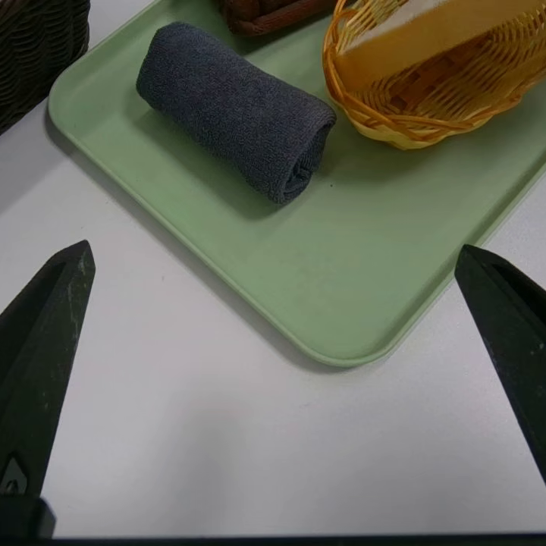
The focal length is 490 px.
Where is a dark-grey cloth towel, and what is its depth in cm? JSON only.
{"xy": [254, 118], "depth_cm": 25.5}
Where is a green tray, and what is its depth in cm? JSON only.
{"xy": [338, 260], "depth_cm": 27.5}
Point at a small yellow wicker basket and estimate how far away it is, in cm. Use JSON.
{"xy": [439, 99], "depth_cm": 29.3}
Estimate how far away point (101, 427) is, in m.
0.253
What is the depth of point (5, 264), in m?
0.289
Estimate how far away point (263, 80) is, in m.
0.264
